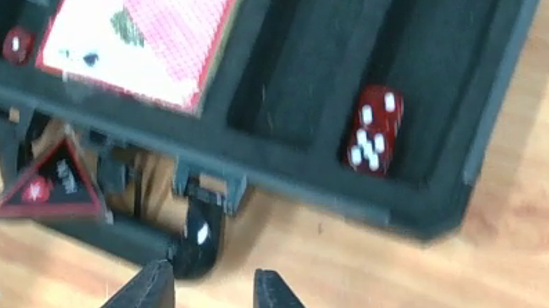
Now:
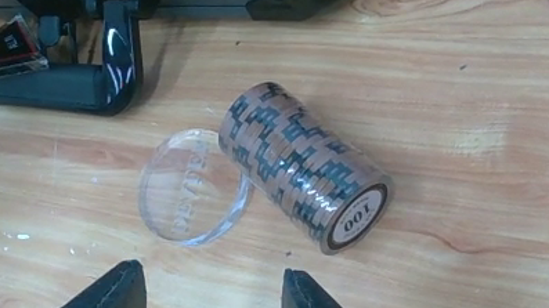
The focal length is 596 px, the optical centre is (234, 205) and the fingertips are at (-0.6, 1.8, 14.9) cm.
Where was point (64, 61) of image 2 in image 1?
[122, 197]
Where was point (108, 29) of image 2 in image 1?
[194, 215]
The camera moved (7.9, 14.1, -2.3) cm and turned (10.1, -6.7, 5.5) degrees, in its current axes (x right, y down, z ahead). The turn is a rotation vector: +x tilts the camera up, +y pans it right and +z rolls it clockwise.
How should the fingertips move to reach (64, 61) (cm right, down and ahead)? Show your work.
Match in image 1: (122, 197)
Lens distortion: small
With the camera's turn undone = (122, 197) rotated by (-10.1, 6.7, -5.5) degrees = (197, 310)
Parallax in y = 310 - 61 = 249 px
Pixels from centre = 310 - 205 = 105 px
Depth = (focal length * move down - pixels from centre * move ahead) / parallax = (596 * 14.1 - 105 * (-2.3)) / 249 = (8403.6 - (-241.5)) / 249 = 8645.1 / 249 = 34.7 cm
Right of the camera = (x - centre x) * depth / focal length = (64 - 234) * 34.7 / 596 = -9.9 cm
Down from the camera = (y - centre y) * depth / focal length = (61 - 205) * 34.7 / 596 = -8.4 cm
From the fingertips = (right, down, depth) - fingertips = (-9.9, -8.4, 34.7) - (-0.6, 1.8, 14.9) = (-9.3, -10.2, 19.8) cm
Between the fingers? no
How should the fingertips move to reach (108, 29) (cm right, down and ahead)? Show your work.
Match in image 1: (194, 215)
Lens distortion: small
With the camera's turn undone = (194, 215) rotated by (-10.1, 6.7, -5.5) degrees = (270, 322)
Parallax in y = 322 - 29 = 293 px
Pixels from centre = 322 - 205 = 117 px
Depth = (focal length * move down - pixels from centre * move ahead) / parallax = (596 * 14.1 - 117 * (-2.3)) / 293 = (8403.6 - (-269.1)) / 293 = 8672.7 / 293 = 29.6 cm
Right of the camera = (x - centre x) * depth / focal length = (108 - 234) * 29.6 / 596 = -6.3 cm
Down from the camera = (y - centre y) * depth / focal length = (29 - 205) * 29.6 / 596 = -8.7 cm
From the fingertips = (right, down, depth) - fingertips = (-6.3, -8.7, 29.6) - (-0.6, 1.8, 14.9) = (-5.7, -10.5, 14.7) cm
Between the fingers? no
